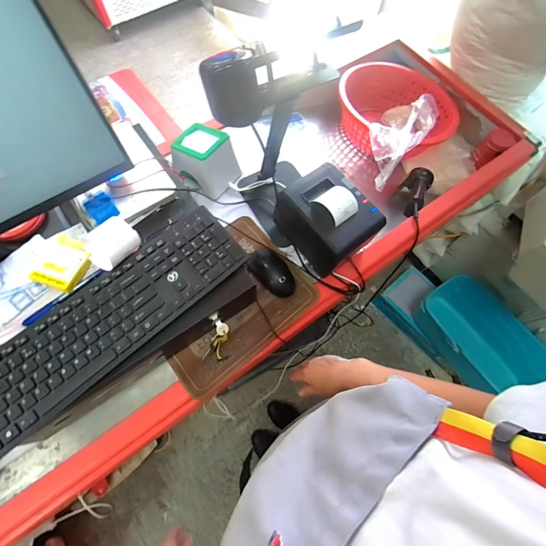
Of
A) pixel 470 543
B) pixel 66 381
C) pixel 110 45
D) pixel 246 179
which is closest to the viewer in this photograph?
pixel 470 543

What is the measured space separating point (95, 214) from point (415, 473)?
53.1cm

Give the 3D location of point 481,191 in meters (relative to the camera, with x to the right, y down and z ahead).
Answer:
(0.576, -0.225, 0.842)

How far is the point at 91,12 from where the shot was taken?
6.718 ft

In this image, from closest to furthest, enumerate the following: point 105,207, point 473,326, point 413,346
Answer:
point 105,207
point 473,326
point 413,346

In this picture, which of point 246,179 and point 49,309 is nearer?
point 49,309

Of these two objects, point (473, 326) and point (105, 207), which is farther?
point (473, 326)

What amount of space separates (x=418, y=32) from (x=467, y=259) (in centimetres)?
83.4

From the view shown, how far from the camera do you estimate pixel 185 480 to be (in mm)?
1190

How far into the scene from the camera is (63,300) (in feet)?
1.500

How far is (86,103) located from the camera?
37.1 centimetres

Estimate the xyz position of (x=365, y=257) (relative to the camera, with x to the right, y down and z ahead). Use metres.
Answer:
(0.235, -0.040, 0.777)

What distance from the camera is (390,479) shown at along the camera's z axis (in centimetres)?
23.6

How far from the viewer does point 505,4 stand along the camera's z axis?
2.012 ft

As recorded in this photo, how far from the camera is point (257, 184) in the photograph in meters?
0.696

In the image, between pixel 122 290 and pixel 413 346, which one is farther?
pixel 413 346

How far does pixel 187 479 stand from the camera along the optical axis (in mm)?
1190

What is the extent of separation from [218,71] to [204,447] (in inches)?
50.72

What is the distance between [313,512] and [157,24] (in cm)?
285.0

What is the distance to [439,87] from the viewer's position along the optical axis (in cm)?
82.0

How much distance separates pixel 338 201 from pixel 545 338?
3.332ft

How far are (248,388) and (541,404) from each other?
1.130 meters

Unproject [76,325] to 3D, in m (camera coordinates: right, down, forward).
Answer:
(-0.286, 0.076, 0.443)
